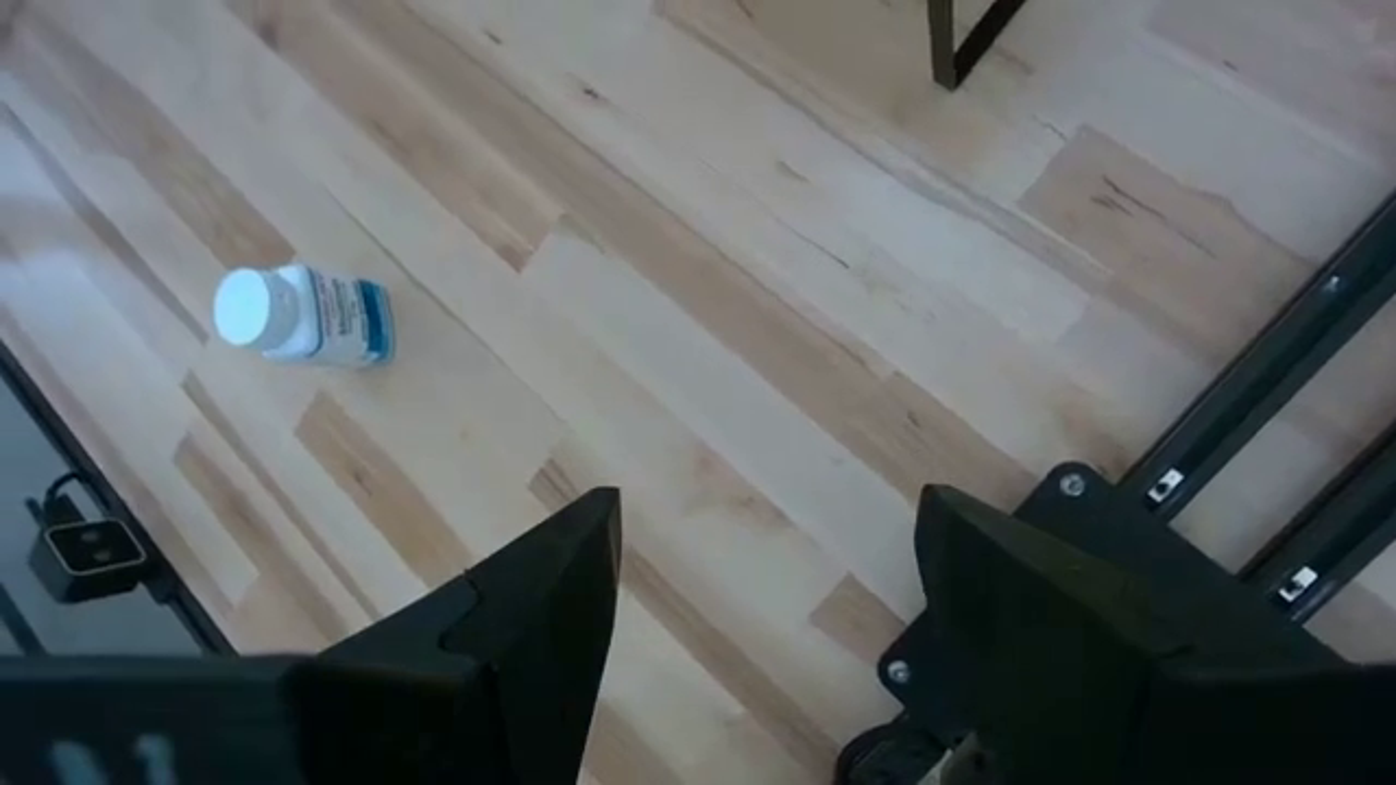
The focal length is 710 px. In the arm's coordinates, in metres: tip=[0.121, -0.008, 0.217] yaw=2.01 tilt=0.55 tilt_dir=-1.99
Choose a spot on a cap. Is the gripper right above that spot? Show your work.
Cap: at (254, 302)
Where the gripper would land: (921, 466)
Offset right in the image: about -0.309 m
Offset up in the image: about 0.078 m
Image right, in the arm's axes = (cos(yaw), sin(yaw)) = (cos(2.01), sin(2.01)) = (-0.425, 0.905)
Image up, in the arm's axes = (-sin(yaw), cos(yaw)) = (-0.905, -0.425)
Move = offset right * image right + offset up * image up = -0.309 * (-0.425, 0.905) + 0.078 * (-0.905, -0.425) = (0.061, -0.313) m
Target = tip + move = (0.121, -0.008) + (0.061, -0.313) = (0.182, -0.321) m
Length of the move = sqrt(0.061^2 + (-0.313)^2) = 0.319 m
Lined up (within 0.02 m)? 0.319 >= 0.02, so no
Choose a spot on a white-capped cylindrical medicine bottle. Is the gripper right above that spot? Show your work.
White-capped cylindrical medicine bottle: at (302, 315)
Where the gripper would land: (921, 466)
Offset right in the image: about -0.300 m
Offset up in the image: about 0.074 m
Image right, in the arm's axes = (cos(yaw), sin(yaw)) = (cos(2.01), sin(2.01)) = (-0.425, 0.905)
Image up, in the arm's axes = (-sin(yaw), cos(yaw)) = (-0.905, -0.425)
Move = offset right * image right + offset up * image up = -0.300 * (-0.425, 0.905) + 0.074 * (-0.905, -0.425) = (0.061, -0.303) m
Target = tip + move = (0.121, -0.008) + (0.061, -0.303) = (0.182, -0.311) m
Length of the move = sqrt(0.061^2 + (-0.303)^2) = 0.309 m
Lined up (within 0.02 m)? 0.309 >= 0.02, so no
